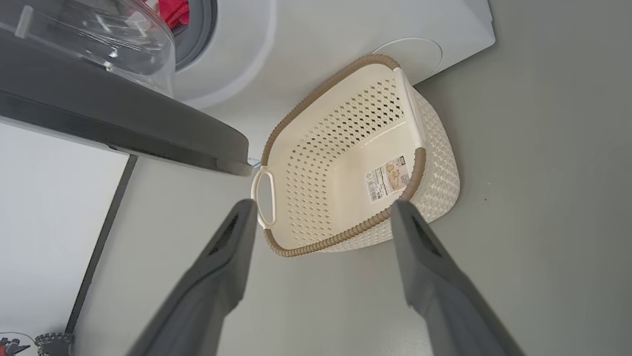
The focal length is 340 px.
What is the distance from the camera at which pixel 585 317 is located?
34.6 cm

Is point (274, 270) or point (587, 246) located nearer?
point (587, 246)

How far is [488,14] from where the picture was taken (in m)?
0.465

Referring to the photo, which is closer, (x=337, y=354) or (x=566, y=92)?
(x=566, y=92)

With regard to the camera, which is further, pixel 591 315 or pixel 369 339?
pixel 369 339

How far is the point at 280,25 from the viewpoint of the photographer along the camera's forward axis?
419 mm

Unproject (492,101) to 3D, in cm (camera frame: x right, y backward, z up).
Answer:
(24.7, -47.7, 10.7)

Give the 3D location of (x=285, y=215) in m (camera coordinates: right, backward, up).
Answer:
(-0.053, -0.581, -0.065)

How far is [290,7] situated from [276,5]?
17 mm

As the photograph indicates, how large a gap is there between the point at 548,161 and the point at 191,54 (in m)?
0.491

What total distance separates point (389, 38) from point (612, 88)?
0.857 ft

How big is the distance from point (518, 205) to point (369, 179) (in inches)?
9.58

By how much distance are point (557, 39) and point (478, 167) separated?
188mm

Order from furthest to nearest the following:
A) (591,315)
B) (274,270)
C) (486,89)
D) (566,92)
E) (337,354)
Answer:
(274,270) > (337,354) > (486,89) > (566,92) > (591,315)

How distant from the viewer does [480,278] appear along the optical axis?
43.4cm

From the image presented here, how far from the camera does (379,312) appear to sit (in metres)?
0.531

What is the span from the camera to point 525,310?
15.26 inches

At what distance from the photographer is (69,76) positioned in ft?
0.601

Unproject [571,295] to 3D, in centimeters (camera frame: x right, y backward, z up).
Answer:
(27.7, -36.0, -12.8)

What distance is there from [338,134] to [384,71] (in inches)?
6.59

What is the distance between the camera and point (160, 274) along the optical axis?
1.142 metres

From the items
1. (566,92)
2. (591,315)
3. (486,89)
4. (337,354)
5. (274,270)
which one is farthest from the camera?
(274,270)

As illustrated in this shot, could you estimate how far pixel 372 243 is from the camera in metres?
0.505
